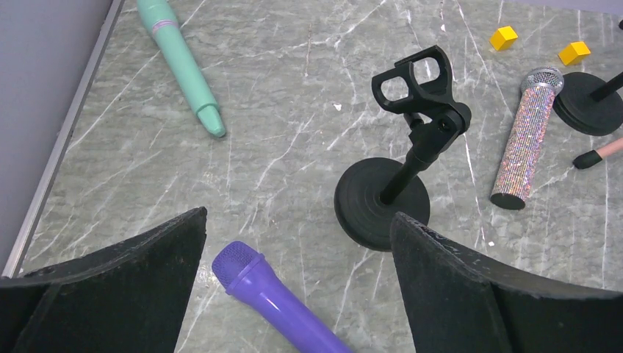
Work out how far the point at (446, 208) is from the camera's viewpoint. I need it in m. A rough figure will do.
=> Close to 0.39 meters.
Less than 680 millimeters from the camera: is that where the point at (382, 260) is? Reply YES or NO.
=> YES
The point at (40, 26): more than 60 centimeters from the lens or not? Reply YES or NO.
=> NO
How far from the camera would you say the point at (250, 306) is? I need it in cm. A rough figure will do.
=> Somewhere near 30 centimeters.
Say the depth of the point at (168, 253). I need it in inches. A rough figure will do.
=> The camera is 4 inches from the point at (168, 253).
